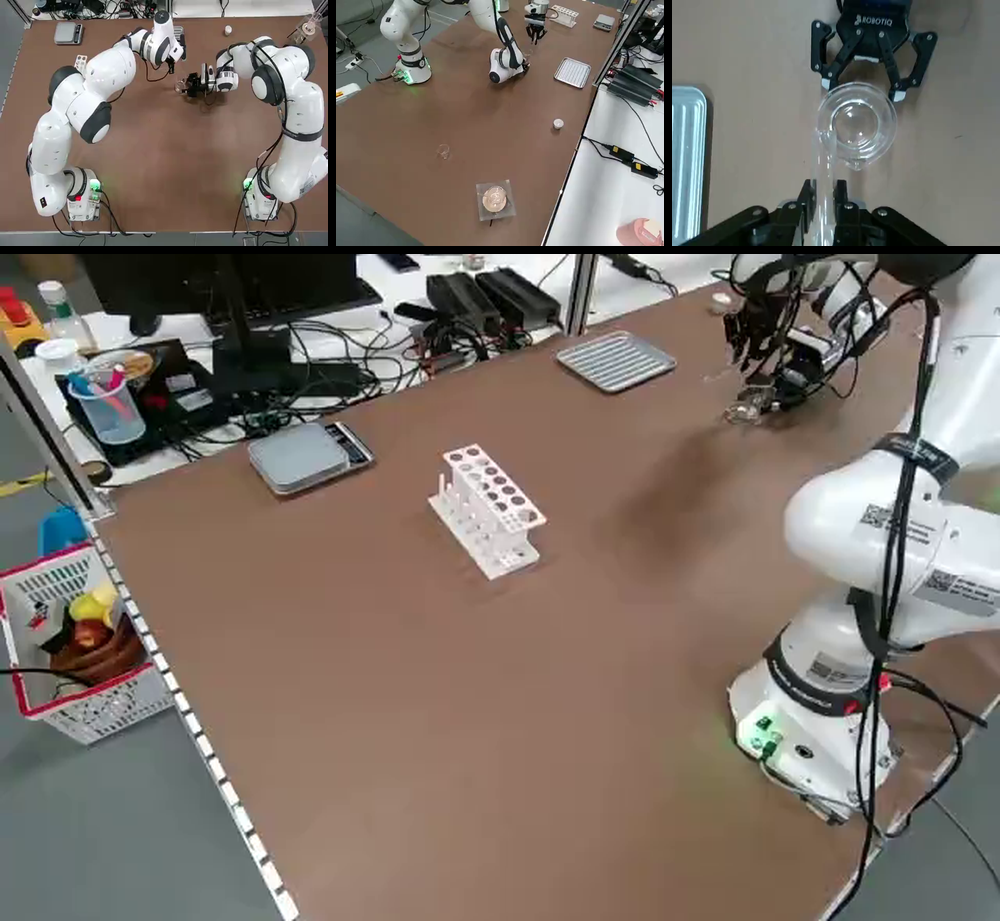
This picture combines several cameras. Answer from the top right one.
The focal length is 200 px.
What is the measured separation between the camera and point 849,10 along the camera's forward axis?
22.2cm

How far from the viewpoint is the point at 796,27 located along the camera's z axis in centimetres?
29.2

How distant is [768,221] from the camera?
0.334 feet

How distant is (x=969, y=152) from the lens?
270 mm

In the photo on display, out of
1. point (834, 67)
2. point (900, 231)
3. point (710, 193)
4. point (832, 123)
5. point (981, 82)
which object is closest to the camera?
point (900, 231)

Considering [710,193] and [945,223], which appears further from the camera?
[710,193]

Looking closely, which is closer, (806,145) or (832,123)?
(832,123)

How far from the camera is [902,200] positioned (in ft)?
0.91

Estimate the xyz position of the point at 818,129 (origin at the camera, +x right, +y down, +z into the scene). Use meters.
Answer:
(-0.017, 0.003, 0.187)

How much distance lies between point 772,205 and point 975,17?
0.39 meters

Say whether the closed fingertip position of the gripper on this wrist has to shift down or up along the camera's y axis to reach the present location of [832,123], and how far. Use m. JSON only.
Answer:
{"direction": "up", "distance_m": 0.053}

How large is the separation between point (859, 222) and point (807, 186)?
55 millimetres

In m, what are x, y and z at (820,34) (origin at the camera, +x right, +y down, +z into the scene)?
(-0.019, -0.108, 0.233)

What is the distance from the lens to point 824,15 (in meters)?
0.29

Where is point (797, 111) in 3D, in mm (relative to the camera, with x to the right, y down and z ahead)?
(-58, -21, 291)

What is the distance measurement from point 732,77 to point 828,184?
251 mm

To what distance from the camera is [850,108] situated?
0.19 m

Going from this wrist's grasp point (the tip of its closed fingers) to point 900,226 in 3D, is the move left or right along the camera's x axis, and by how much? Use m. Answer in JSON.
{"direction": "right", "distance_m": 0.038}

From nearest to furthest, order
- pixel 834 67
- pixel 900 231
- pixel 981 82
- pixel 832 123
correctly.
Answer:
pixel 900 231, pixel 832 123, pixel 834 67, pixel 981 82

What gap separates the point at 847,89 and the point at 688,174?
11.21 inches

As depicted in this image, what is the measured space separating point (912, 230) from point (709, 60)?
348 mm

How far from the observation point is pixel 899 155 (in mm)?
278

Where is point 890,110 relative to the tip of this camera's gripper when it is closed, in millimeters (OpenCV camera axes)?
(58, -65, 29)

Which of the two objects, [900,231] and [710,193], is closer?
[900,231]

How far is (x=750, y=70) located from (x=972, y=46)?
1.049 feet

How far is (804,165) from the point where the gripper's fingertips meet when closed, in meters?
0.14

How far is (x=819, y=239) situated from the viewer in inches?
5.44
